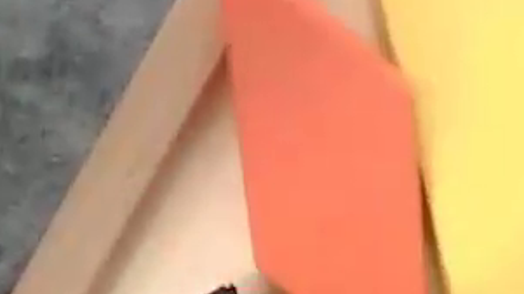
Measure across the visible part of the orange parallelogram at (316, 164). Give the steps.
True span: about 2.6 cm
Opposite edges: (244, 173), (417, 153)
Span in pixels = sqrt((417 - 244)^2 + (173 - 153)^2) = 174 px
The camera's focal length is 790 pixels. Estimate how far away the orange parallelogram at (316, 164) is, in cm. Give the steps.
Depth = focal length * true span / span in pixels = 790 * 2.6 / 174 = 11.8 cm
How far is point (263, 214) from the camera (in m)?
0.120
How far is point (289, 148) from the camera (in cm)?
11.6
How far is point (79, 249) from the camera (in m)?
0.120
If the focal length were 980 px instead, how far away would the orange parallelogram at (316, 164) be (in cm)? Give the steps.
Depth = focal length * true span / span in pixels = 980 * 2.6 / 174 = 14.6 cm
